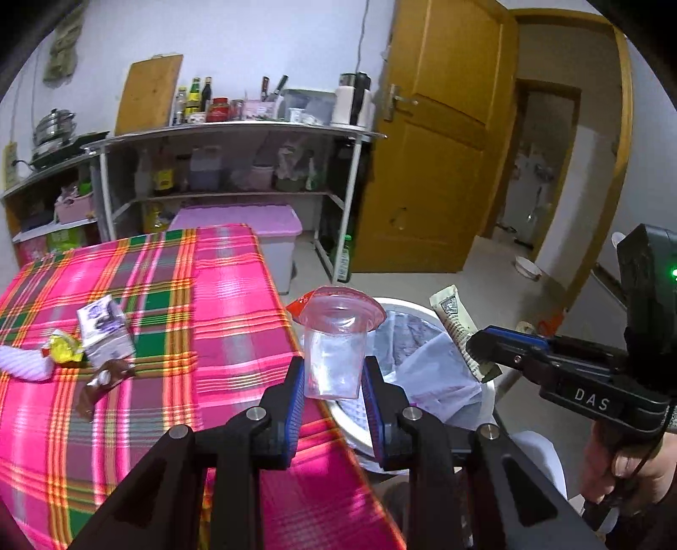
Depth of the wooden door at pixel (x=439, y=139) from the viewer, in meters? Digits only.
1.029
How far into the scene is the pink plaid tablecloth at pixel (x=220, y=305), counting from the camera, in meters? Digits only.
0.281
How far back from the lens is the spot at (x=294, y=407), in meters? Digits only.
0.085
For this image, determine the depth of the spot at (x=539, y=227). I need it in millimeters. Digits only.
2569
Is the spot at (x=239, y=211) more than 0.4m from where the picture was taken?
Yes
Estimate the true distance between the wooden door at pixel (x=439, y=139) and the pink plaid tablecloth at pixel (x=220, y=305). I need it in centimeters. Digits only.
125.1
